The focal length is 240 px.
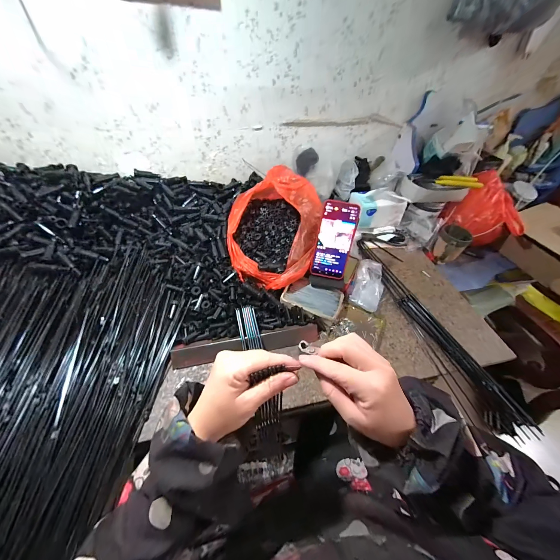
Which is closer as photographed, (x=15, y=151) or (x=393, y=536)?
(x=393, y=536)

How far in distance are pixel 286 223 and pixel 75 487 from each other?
23.15 inches

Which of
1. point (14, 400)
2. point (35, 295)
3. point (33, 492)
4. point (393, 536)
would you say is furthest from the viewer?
point (35, 295)

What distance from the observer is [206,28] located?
0.501m

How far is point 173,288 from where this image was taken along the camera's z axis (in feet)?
1.710

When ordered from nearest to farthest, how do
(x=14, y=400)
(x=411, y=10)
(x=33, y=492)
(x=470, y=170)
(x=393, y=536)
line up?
1. (x=393, y=536)
2. (x=33, y=492)
3. (x=14, y=400)
4. (x=411, y=10)
5. (x=470, y=170)

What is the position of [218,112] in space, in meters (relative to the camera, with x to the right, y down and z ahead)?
(-0.162, -0.437, 0.621)

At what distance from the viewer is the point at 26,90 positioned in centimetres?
51.3

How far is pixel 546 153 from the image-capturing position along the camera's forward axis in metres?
0.892

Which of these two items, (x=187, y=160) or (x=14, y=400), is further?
(x=187, y=160)

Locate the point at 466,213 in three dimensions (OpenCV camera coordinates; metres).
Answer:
(0.589, -0.211, 0.753)

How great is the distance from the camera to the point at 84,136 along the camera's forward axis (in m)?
0.598

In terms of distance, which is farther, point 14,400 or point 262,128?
point 262,128

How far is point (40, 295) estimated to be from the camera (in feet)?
1.599

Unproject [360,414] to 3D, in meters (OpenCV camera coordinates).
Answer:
(0.075, 0.125, 0.221)

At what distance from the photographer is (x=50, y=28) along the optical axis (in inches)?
18.00

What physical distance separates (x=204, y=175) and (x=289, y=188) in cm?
34.2

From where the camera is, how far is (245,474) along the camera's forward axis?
957 mm

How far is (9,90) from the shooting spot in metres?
0.506

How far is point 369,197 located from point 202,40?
0.540m

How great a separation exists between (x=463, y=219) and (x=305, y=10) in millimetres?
704

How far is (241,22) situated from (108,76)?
1.030 ft

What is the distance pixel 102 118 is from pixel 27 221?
30.5 centimetres
